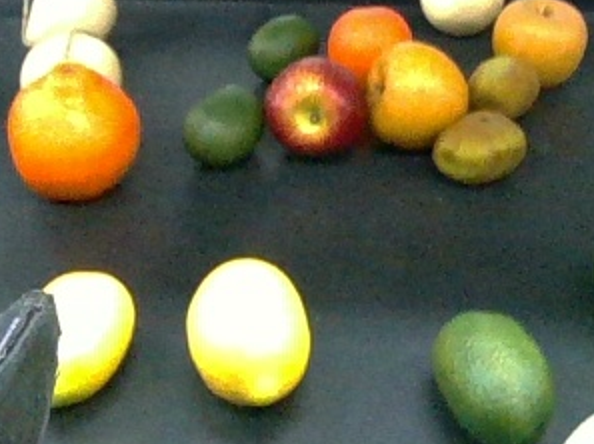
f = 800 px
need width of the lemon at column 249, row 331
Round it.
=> 3 inches.
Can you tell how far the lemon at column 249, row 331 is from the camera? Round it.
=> 17 inches.
